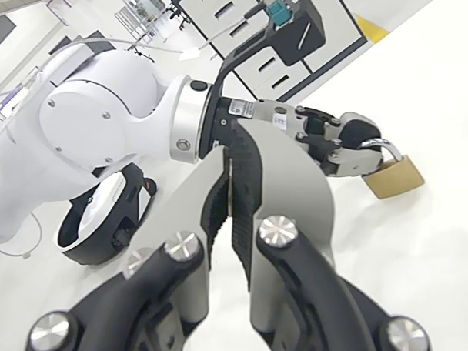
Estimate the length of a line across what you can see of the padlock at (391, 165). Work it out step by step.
Actual size ~ 3.9 cm
Opposite edges: (366, 182), (405, 156)
Size in the image = sqrt((405 - 366)**2 + (182 - 156)**2) = 47 px
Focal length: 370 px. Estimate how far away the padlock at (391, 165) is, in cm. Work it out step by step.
Depth = focal length * actual size / size in the image = 370 * 3.9 / 47 = 30.7 cm
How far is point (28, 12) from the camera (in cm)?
553.1
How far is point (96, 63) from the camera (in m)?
0.315
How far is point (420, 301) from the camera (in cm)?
25.2
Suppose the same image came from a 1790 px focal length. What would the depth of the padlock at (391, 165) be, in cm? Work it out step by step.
Depth = focal length * actual size / size in the image = 1790 * 3.9 / 47 = 148.5 cm
